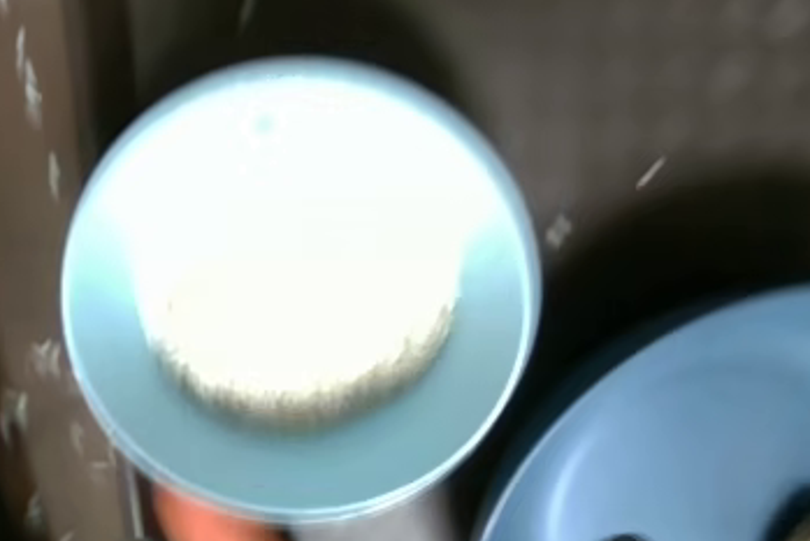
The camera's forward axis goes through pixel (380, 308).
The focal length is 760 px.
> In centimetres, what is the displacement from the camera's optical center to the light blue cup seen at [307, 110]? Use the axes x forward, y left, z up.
(21.2, 2.1, 5.5)
